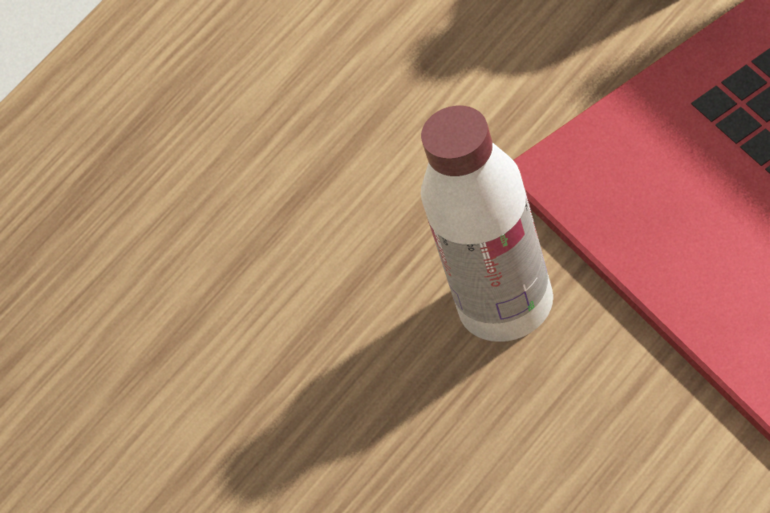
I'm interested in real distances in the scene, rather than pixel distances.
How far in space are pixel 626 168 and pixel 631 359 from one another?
105mm

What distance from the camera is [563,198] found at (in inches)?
53.25

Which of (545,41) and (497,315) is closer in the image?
(497,315)

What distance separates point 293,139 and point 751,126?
235mm

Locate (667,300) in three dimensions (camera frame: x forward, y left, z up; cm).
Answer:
(130.3, -13.2, -2.1)

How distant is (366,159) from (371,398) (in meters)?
0.146

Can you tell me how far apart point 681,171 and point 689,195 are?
16 mm

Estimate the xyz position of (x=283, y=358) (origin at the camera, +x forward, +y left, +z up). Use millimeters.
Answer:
(1345, 49, -49)

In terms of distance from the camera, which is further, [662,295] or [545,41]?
[545,41]

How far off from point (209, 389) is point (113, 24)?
0.254m

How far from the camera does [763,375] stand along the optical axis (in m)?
1.268

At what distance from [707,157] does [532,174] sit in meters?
0.086

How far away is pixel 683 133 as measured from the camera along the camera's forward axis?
4.465ft

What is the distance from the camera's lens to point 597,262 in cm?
132.6

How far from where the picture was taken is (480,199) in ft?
4.091

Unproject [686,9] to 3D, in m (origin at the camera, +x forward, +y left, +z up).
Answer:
(1.424, -0.154, 0.126)

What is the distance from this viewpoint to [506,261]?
1278 mm

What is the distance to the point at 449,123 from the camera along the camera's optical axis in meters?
1.240

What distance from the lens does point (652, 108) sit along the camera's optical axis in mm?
1374

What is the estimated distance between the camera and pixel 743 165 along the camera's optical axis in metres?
1.342
